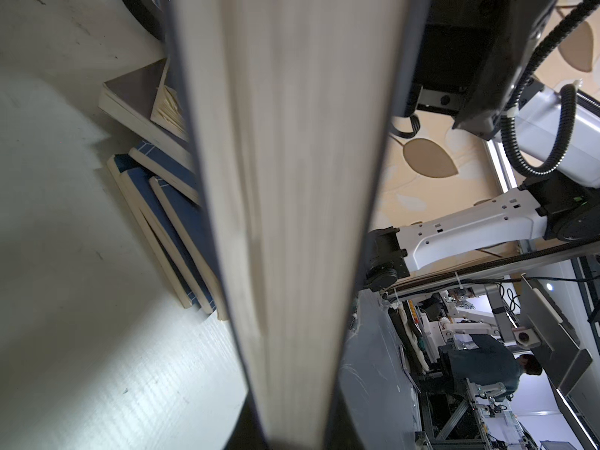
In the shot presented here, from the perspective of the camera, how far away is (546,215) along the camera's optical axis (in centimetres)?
36.5

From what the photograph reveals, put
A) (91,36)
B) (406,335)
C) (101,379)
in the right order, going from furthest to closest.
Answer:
(406,335) → (91,36) → (101,379)

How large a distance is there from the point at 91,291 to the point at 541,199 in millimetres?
545

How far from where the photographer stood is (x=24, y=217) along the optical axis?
14.5 centimetres

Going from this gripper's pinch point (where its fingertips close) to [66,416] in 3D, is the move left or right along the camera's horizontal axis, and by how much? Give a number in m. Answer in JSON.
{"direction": "left", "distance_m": 0.125}

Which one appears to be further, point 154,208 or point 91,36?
point 91,36

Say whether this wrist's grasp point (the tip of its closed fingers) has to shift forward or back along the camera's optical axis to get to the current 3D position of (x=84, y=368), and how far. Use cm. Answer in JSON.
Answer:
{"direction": "forward", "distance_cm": 5.1}

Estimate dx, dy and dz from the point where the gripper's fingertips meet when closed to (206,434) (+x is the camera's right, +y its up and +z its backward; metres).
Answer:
(-0.071, -0.103, -0.099)

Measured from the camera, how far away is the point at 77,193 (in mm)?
173

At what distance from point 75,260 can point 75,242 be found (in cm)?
1.2

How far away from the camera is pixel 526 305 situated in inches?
26.49

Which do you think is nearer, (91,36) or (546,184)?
(91,36)

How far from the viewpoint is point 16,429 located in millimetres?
118

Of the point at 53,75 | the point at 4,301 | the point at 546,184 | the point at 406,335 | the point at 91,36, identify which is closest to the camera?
the point at 4,301

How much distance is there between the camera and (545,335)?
0.644 m

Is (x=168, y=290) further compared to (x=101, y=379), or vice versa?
(x=168, y=290)

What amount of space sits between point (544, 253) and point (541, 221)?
15.04 inches

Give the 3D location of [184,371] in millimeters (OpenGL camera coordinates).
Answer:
(-91, -108, -195)

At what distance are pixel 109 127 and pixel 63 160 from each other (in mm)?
52

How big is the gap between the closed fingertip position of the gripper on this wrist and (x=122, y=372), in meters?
0.137

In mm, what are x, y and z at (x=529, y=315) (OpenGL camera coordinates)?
(621, -231, -691)

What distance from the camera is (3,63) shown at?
0.162 metres

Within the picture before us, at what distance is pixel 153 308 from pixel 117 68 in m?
0.217

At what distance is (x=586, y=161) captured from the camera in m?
0.300

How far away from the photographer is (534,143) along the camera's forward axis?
0.283 metres

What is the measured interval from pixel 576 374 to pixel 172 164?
908 millimetres

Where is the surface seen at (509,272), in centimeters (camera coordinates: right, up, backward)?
(55.3, -11.8, -67.1)
